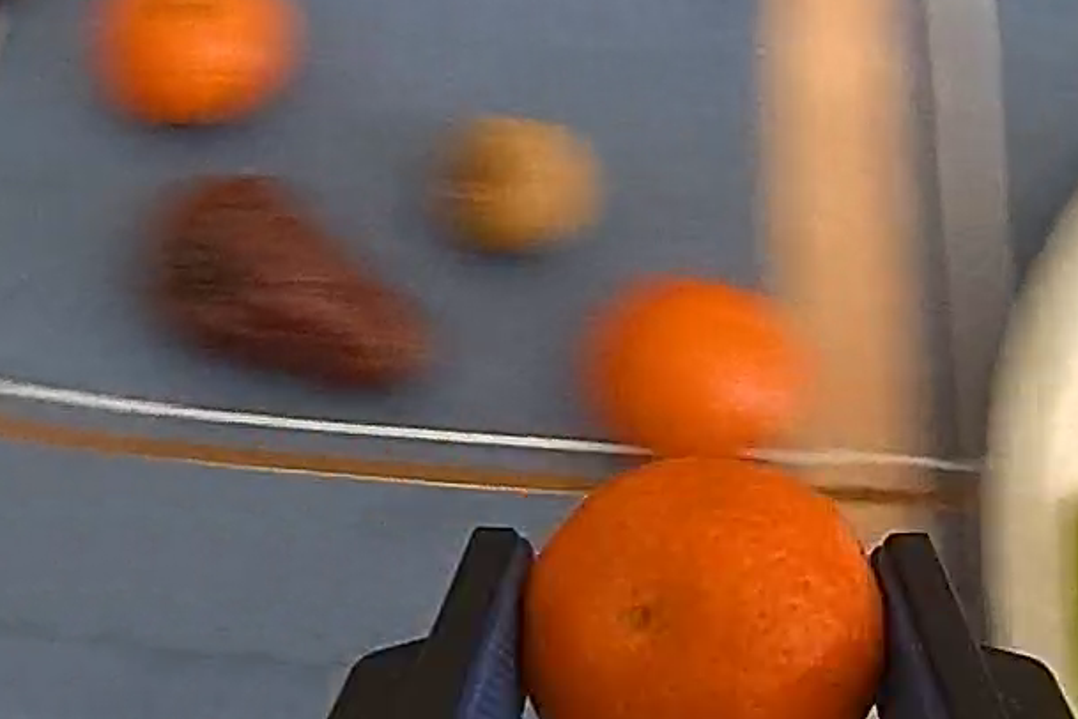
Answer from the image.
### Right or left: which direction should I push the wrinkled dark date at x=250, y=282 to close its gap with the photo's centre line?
right

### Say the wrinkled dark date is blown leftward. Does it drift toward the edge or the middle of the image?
the edge

